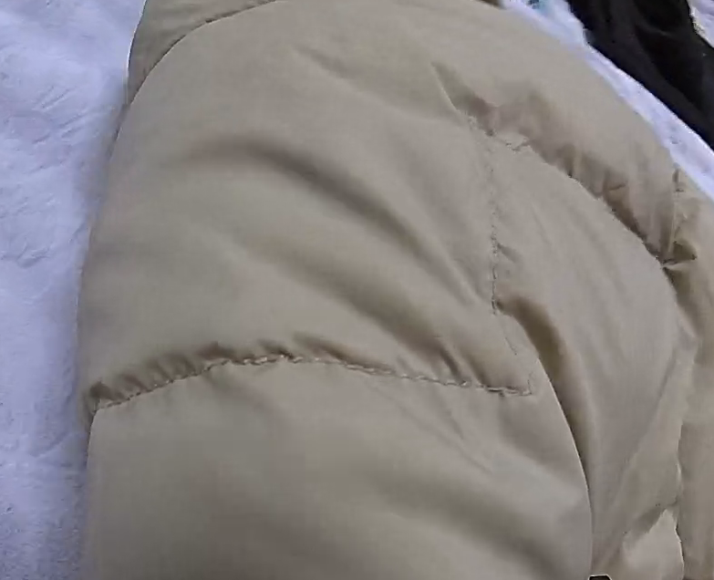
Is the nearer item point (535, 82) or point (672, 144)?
point (535, 82)

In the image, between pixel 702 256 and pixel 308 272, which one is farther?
pixel 702 256

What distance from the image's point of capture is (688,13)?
486mm

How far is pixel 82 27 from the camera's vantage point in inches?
8.53

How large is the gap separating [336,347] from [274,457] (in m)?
0.021

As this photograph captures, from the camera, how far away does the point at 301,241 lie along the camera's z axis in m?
0.097

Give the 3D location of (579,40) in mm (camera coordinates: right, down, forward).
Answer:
(185, -232, 438)

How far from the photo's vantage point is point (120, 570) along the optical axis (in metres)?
0.071

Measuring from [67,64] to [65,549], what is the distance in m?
0.188

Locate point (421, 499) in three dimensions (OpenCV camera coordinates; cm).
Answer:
(0.9, 2.9, 7.5)

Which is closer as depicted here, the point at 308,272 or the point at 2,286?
the point at 308,272

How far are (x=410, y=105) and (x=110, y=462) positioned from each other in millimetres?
95

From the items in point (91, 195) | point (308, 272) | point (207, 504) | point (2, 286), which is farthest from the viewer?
point (91, 195)

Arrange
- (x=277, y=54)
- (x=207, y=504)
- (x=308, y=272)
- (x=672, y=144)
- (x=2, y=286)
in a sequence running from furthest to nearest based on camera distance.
(x=672, y=144), (x=2, y=286), (x=277, y=54), (x=308, y=272), (x=207, y=504)

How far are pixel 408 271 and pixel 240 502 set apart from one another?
0.048 metres

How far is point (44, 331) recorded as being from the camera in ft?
0.511

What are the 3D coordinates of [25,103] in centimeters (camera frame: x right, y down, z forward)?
(-12.8, -8.2, 18.7)

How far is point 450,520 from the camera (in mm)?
76

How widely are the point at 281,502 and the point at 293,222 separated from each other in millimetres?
49

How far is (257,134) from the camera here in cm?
11.1

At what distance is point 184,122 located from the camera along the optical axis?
0.120 metres

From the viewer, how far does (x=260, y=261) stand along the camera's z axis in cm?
9.5

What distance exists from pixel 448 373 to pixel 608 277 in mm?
64
